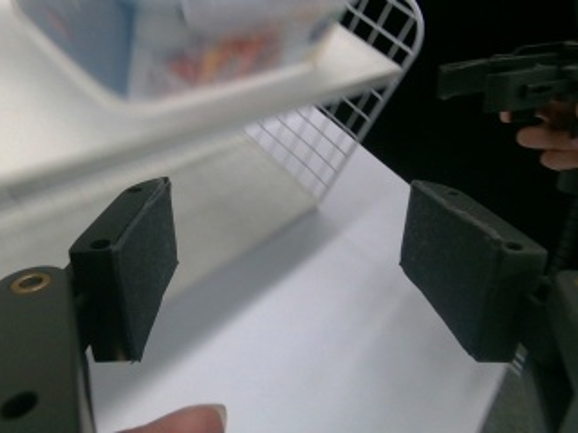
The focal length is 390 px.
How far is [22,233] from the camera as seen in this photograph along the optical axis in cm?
31.9

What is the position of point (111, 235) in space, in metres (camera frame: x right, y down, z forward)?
(-0.035, 0.004, 0.075)

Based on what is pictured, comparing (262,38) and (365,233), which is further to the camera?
(365,233)

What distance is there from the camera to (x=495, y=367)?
45.1cm

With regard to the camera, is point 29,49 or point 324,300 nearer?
point 29,49

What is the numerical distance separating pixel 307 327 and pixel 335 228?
0.501 feet

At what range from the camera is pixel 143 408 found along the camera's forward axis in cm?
28.4

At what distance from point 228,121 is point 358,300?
0.935ft

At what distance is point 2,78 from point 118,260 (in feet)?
0.519

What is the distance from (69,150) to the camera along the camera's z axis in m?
0.158

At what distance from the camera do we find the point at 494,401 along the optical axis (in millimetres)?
419

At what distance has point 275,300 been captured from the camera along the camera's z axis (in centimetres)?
39.6

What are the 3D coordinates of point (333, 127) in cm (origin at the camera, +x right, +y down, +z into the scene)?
(7.1, -14.7, 65.0)

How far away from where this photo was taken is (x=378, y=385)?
37.7 cm

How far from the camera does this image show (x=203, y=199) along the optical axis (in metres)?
0.428

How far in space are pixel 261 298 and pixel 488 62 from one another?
27.9 centimetres

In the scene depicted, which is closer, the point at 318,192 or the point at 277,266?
the point at 277,266
